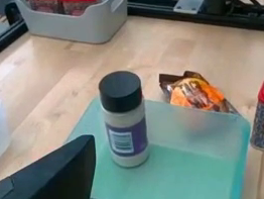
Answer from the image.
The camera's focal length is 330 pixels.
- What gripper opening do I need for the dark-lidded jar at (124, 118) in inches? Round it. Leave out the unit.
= 2
